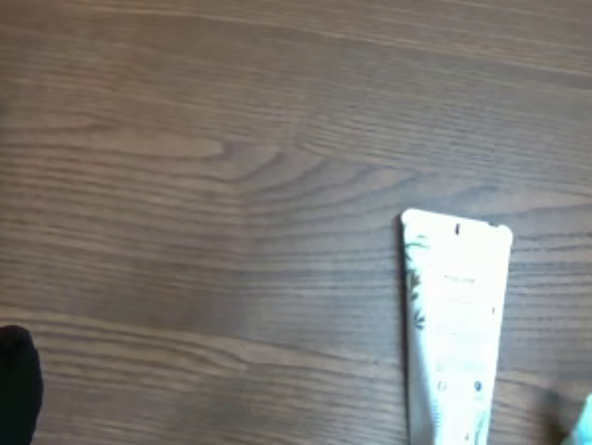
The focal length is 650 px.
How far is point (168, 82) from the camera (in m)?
0.443
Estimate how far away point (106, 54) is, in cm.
44.5
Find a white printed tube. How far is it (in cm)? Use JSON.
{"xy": [453, 246], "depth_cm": 41.9}
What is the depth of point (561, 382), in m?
0.412
